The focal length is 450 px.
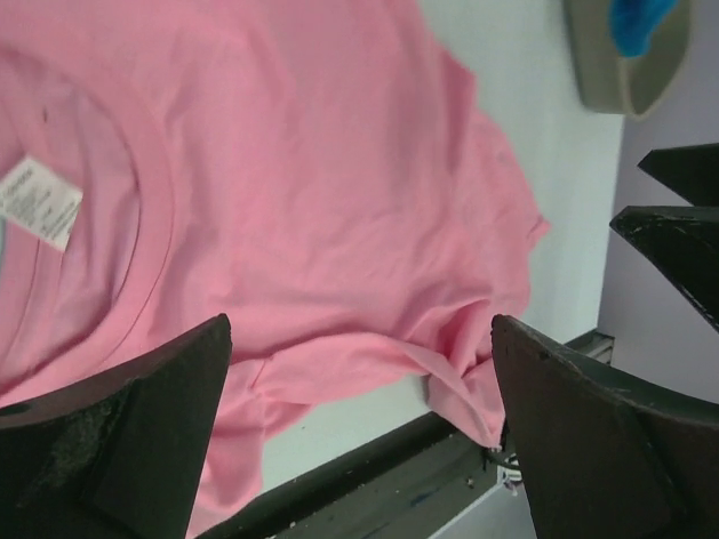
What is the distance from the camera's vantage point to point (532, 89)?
1.651 feet

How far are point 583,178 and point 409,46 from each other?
379 mm

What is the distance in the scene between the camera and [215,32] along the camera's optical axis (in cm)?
26.7

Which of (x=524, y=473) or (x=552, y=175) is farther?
(x=552, y=175)

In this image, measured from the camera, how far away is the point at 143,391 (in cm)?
9.1

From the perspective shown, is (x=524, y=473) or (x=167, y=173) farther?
(x=167, y=173)

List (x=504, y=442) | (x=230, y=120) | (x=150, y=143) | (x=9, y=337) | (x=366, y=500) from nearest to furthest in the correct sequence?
(x=9, y=337), (x=150, y=143), (x=230, y=120), (x=366, y=500), (x=504, y=442)

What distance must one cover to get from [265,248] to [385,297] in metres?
0.13

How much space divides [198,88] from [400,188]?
18.6 centimetres

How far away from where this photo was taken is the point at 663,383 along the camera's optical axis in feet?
2.48

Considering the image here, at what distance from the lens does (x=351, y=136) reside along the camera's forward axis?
1.136 ft

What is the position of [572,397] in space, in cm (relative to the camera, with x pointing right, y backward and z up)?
(4.4, -9.1, -2.7)

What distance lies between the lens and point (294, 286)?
334mm

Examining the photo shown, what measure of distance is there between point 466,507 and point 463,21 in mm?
551

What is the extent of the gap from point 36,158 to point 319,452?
29.5 cm

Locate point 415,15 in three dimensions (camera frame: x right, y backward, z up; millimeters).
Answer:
(47, -369, 211)

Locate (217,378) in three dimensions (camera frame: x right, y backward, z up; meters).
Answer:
(-0.043, -0.135, -0.033)

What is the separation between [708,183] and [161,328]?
13.97 inches

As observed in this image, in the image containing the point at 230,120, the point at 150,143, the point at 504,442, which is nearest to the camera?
the point at 150,143

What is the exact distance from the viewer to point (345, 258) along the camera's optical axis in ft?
1.19

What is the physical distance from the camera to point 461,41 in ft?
1.35

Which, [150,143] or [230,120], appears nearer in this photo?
[150,143]

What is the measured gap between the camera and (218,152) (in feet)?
0.92
